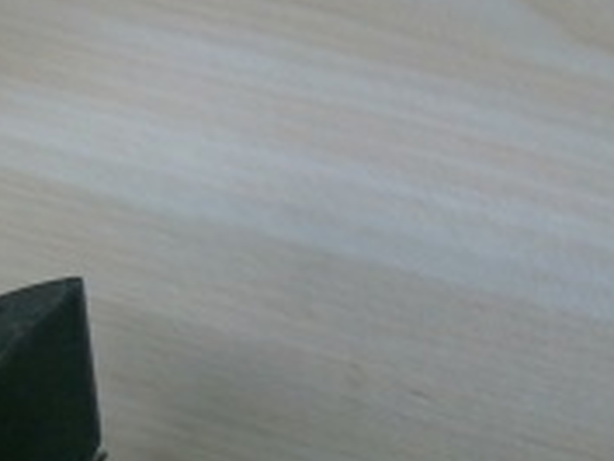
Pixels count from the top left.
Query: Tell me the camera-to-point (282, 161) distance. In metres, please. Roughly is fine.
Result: Roughly 0.13 m from the viewpoint.
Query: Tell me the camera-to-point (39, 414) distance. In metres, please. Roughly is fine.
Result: Roughly 0.08 m from the viewpoint.
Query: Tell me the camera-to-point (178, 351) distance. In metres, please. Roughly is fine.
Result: Roughly 0.11 m from the viewpoint.
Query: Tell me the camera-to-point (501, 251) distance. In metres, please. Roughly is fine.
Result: Roughly 0.12 m from the viewpoint.
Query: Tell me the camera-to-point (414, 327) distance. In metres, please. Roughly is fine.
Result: Roughly 0.11 m from the viewpoint.
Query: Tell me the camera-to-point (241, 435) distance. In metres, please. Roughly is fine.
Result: Roughly 0.11 m from the viewpoint.
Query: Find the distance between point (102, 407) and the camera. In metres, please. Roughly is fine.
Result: 0.11 m or so.
